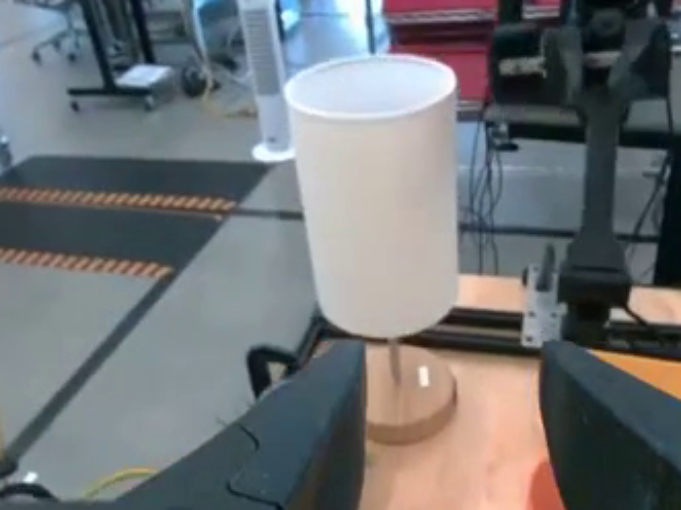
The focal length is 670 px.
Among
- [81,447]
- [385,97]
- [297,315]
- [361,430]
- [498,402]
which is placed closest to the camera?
[361,430]

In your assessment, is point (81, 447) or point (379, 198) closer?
point (379, 198)

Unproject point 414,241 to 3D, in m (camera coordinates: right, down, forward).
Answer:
(0.070, -0.012, 0.620)

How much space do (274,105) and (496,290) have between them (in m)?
2.711

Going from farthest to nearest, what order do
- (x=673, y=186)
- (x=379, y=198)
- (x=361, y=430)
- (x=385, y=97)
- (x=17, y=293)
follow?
1. (x=17, y=293)
2. (x=673, y=186)
3. (x=385, y=97)
4. (x=379, y=198)
5. (x=361, y=430)

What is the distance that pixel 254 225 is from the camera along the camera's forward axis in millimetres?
3016

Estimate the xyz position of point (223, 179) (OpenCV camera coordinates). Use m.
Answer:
(-0.585, -0.380, 3.447)

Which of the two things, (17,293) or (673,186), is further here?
(17,293)

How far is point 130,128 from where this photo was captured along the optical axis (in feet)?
13.841

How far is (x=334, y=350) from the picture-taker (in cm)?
10.1

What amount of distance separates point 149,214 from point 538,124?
2.369 m

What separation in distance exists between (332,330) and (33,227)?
8.876ft

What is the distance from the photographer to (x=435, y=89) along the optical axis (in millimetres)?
613

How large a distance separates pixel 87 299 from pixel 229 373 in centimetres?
79.6

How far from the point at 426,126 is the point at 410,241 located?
0.112 meters

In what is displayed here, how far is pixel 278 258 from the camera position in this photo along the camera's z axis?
2.769 meters

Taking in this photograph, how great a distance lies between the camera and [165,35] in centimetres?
485.0

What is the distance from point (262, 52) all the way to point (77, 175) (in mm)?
1206

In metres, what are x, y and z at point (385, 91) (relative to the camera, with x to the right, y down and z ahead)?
(0.045, -0.158, 0.646)

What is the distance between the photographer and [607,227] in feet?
2.597

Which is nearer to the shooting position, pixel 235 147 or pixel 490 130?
pixel 490 130

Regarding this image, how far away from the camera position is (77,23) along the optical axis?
15.968 feet

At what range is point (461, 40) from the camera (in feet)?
8.477
